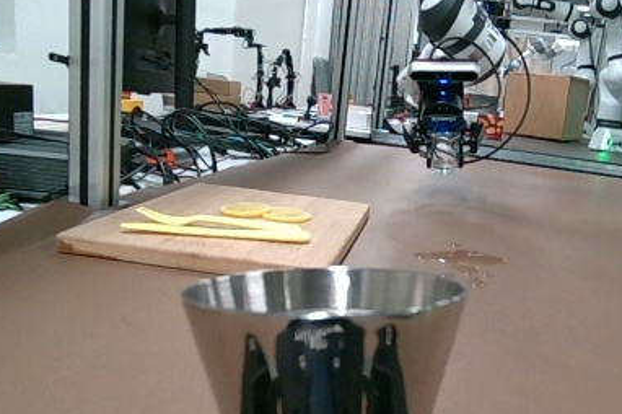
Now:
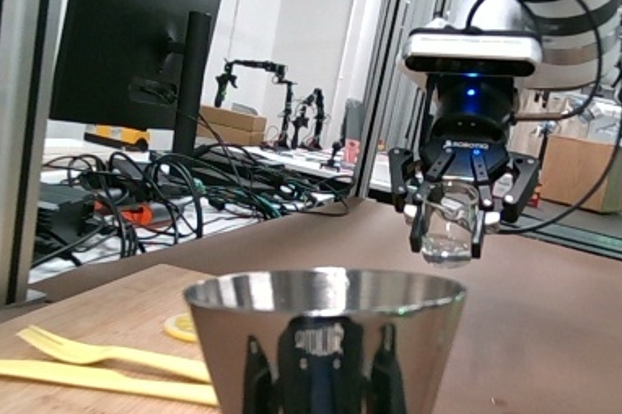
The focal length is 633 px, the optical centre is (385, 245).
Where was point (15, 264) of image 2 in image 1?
[111, 179]
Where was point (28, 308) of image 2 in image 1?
[125, 207]
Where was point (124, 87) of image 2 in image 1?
[130, 57]
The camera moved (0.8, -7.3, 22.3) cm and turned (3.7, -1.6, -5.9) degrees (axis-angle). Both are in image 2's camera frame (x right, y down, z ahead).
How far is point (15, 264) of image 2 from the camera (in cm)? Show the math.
Same point in image 1: (111, 179)
Lens distortion: small
With the camera's turn undone = (111, 179) rotated by (-3.7, 1.6, 5.9) degrees = (139, 194)
Disparity in x = 139 - 15 = 124 px
Pixels from centre = 139 - 385 = -246 px
Depth = (focal length × move right - pixels from centre × move ahead) / disparity = (633 × 0.8 - (-246) × 22.3) / 124 = (506.4 - (-5485.8)) / 124 = 5992.2 / 124 = 48.3 cm
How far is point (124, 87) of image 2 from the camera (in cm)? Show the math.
Same point in image 1: (130, 57)
Lens distortion: small
With the camera's turn undone = (130, 57) rotated by (-3.7, 1.6, 5.9) degrees = (173, 79)
Disparity in x = 173 - 124 = 49 px
Pixels from centre = 173 - 385 = -212 px
Depth = (focal length × move right - pixels from centre × move ahead) / disparity = (633 × 0.8 - (-212) × 22.3) / 49 = (506.4 - (-4727.6)) / 49 = 5234 / 49 = 106.8 cm
